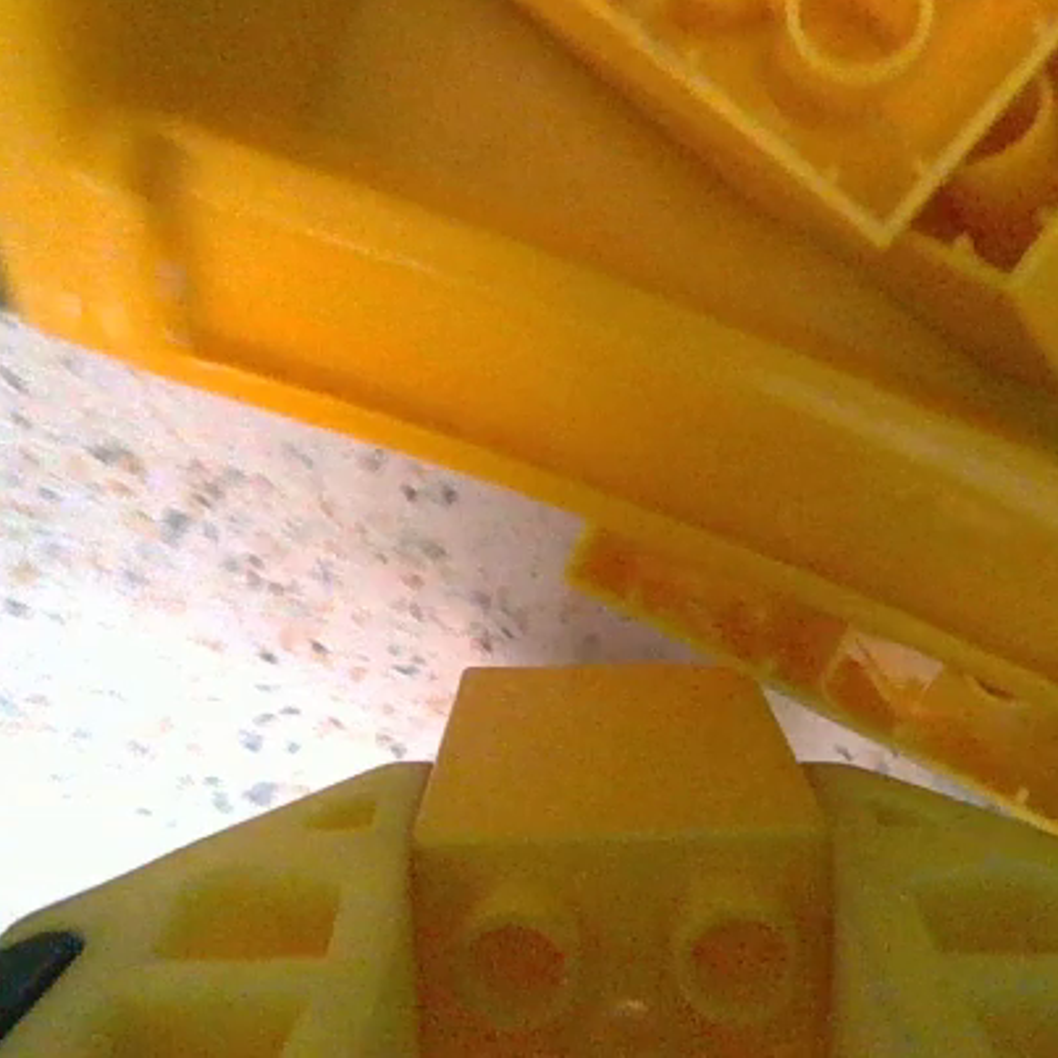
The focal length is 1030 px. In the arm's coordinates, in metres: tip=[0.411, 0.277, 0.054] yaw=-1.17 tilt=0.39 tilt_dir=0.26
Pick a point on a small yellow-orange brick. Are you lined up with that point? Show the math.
Small yellow-orange brick: pixel (599, 781)
Going straight down, the gripper lands at: (625, 820)
Offset right in the picture ≈ -0.002 m
Offset up in the picture ≈ 0.008 m
Picture right, in the arm's axes = (cos(yaw), sin(yaw)) = (cos(-1.17), sin(-1.17)) = (0.390, -0.921)
Picture up, in the arm's axes = (-sin(yaw), cos(yaw)) = (0.921, 0.390)
Move = offset right × picture right + offset up × picture up = -0.002 × (0.390, -0.921) + 0.008 × (0.921, 0.390) = (0.007, 0.005) m
New position = tip + move = (0.411, 0.277) + (0.007, 0.005) = (0.418, 0.282) m
Distance to move = √(0.007² + 0.005²) = 0.009 m
Lined up (within 0.02 m)? 0.009 < 0.02, so yes
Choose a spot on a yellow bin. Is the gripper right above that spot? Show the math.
Yellow bin: pixel (634, 389)
Going straight down, the gripper lands at: (625, 820)
Offset right in the picture ≈ 0.000 m
Offset up in the picture ≈ 0.039 m
Picture right, in the arm's axes = (cos(yaw), sin(yaw)) = (cos(-1.17), sin(-1.17)) = (0.390, -0.921)
Picture up, in the arm's axes = (-sin(yaw), cos(yaw)) = (0.921, 0.390)
Move = offset right × picture right + offset up × picture up = 0.000 × (0.390, -0.921) + 0.039 × (0.921, 0.390) = (0.036, 0.015) m
New position = tip + move = (0.411, 0.277) + (0.036, 0.015) = (0.447, 0.292) m
Distance to move = √(0.036² + 0.015²) = 0.039 m
Lined up (within 0.02 m)? 0.039 ≥ 0.02, so no
